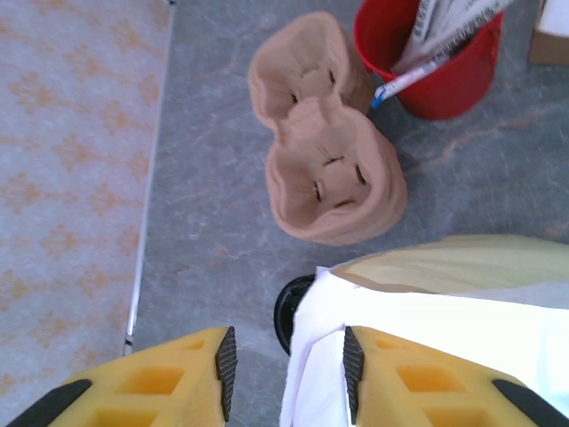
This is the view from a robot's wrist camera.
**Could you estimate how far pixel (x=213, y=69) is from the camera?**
About 20.4 inches.

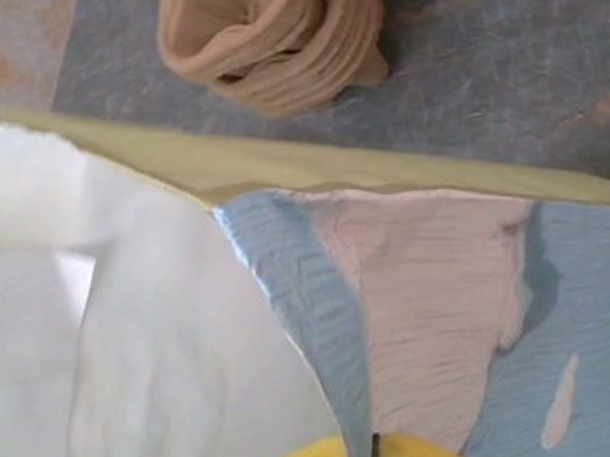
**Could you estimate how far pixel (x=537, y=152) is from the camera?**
About 13.6 inches.

